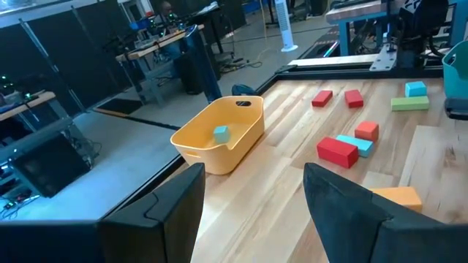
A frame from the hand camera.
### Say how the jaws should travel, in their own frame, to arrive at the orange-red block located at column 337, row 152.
right: 0.157m, then down: 0.107m, then forward: 0.261m

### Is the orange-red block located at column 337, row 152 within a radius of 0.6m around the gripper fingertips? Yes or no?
yes

